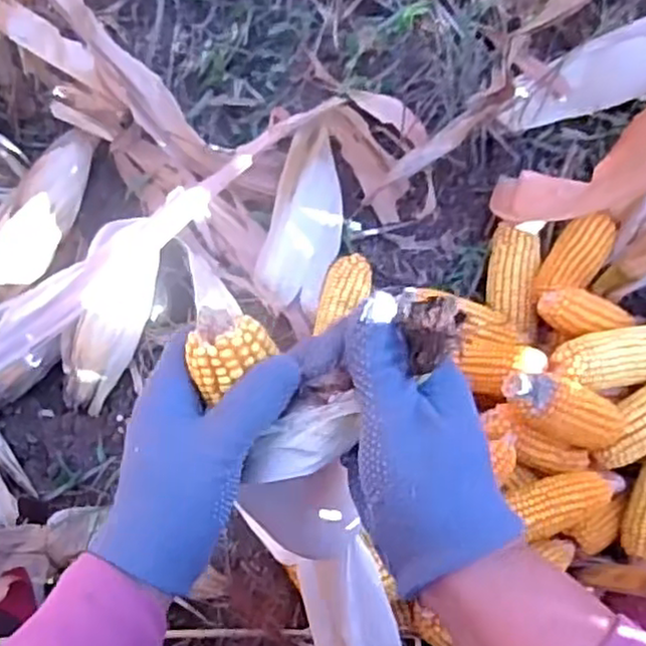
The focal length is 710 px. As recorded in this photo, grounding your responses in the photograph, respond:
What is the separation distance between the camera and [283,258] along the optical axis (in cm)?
80.0

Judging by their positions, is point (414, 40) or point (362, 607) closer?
point (362, 607)

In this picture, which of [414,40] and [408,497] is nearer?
[408,497]

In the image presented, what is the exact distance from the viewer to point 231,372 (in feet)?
1.081

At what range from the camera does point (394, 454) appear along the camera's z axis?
0.975ft

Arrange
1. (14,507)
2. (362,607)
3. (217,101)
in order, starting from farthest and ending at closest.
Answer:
1. (217,101)
2. (14,507)
3. (362,607)

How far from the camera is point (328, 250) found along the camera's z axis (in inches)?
31.83

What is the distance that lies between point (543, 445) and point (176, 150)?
1.676ft

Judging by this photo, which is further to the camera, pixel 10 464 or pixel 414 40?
pixel 414 40

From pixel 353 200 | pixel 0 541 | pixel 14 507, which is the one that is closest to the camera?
pixel 0 541

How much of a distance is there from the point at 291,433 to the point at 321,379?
0.094 ft

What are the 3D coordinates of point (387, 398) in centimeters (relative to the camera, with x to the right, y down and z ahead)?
(2.5, 3.3, 30.6)

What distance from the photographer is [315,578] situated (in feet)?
1.440

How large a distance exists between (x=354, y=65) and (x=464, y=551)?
29.45 inches

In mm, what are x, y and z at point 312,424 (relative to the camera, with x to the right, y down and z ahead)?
(-6, 48, 327)

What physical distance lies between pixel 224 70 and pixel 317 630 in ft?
2.439

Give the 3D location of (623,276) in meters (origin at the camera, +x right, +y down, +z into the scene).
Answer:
(0.271, -0.034, 0.739)

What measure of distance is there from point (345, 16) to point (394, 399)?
0.747m

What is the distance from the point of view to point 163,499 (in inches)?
12.27

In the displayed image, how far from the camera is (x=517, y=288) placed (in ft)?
2.714

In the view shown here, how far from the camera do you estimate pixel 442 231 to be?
0.852m

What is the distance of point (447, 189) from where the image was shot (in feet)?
2.853

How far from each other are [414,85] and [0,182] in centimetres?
51.2
